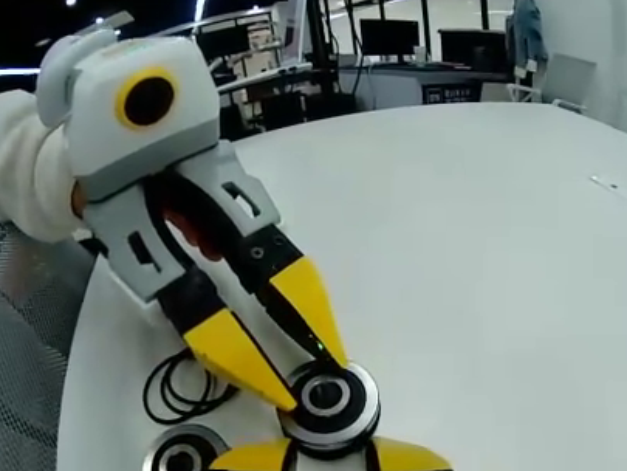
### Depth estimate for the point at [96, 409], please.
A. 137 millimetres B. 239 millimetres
A.

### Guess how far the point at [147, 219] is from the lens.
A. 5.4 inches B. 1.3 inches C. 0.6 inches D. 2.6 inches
A.

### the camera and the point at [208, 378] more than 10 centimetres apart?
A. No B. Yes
B.

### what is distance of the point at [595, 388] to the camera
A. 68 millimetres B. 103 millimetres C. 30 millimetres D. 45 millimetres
B.

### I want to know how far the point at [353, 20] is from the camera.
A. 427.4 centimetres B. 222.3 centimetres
A.

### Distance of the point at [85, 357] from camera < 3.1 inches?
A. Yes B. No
B.

